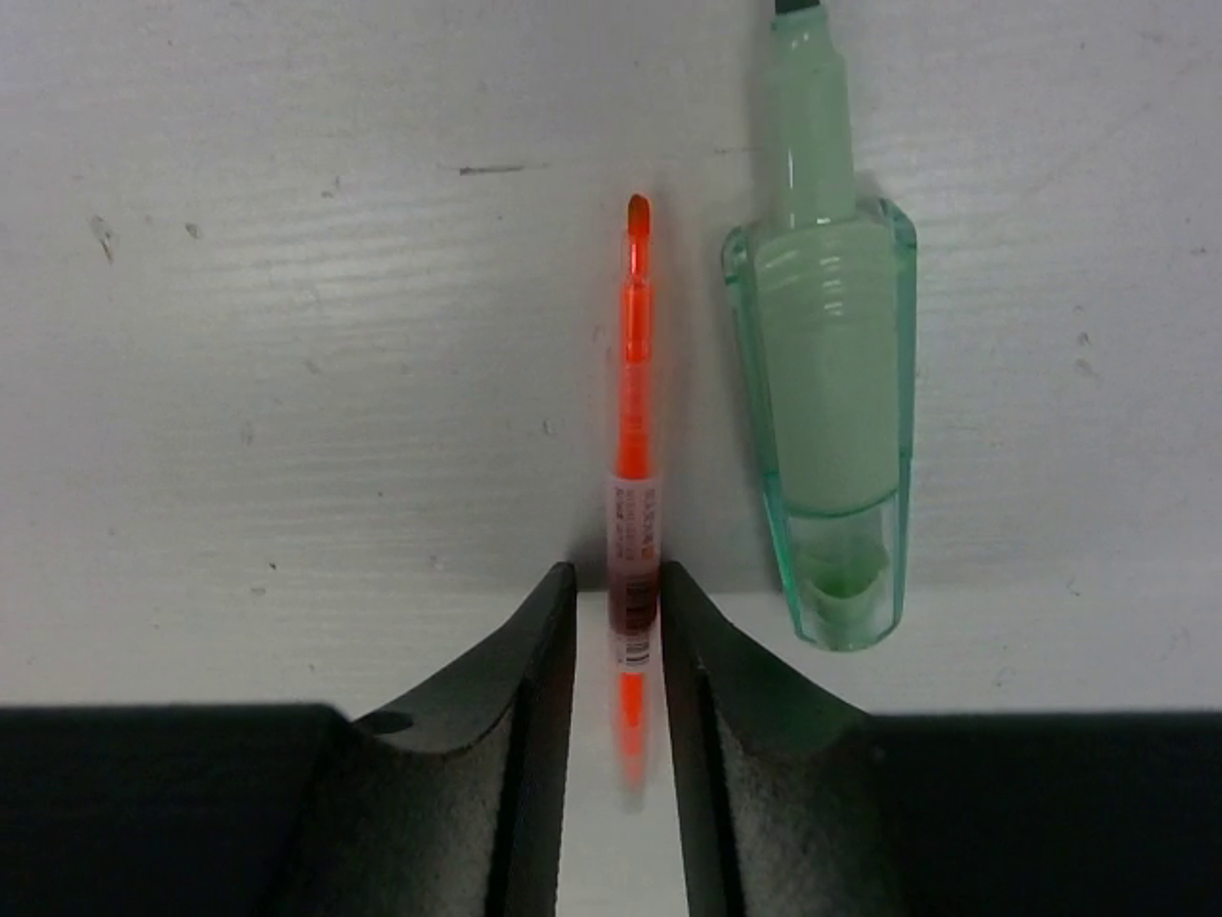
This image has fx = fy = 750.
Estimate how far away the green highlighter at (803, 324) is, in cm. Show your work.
Physical size ≈ 2.6 cm
Edge pixels: (736, 324), (913, 324)
Size in pixels = 913 − 736 = 177 px
Distance = focal length × physical size ÷ size in pixels = 750 × 2.6 ÷ 177 = 11.0 cm
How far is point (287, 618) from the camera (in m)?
0.161
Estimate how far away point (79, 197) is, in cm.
11.3
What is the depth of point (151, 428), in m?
0.135
